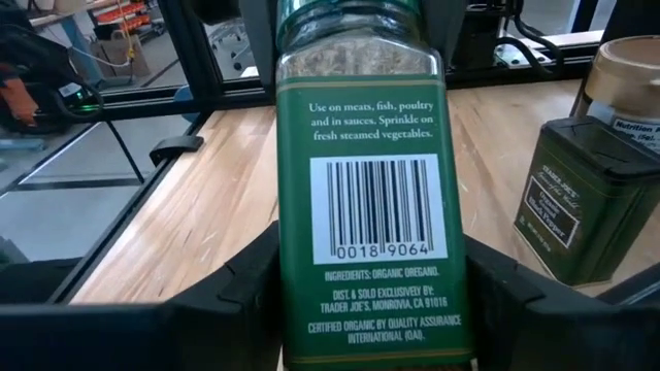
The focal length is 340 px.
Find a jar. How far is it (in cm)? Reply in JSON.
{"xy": [372, 233], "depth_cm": 7.3}
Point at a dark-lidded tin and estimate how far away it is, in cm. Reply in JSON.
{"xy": [590, 194], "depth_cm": 16.3}
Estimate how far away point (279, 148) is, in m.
0.080
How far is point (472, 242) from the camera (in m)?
0.087
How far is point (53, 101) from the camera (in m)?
0.467
